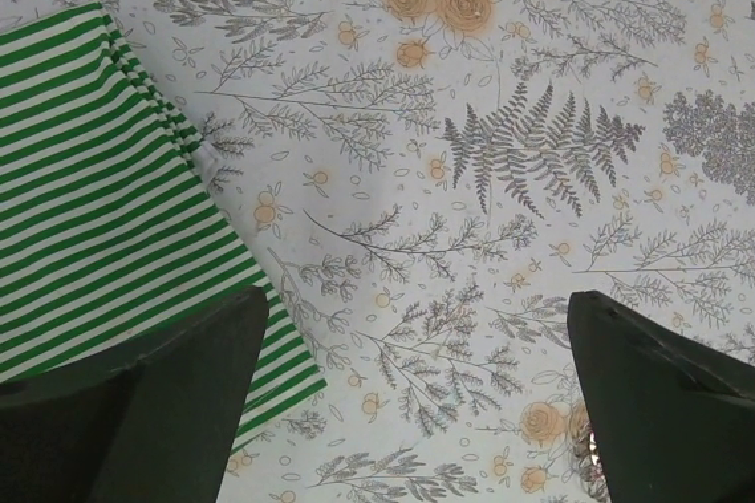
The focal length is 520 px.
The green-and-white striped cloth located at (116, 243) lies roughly 23.1 cm from the fingertips.
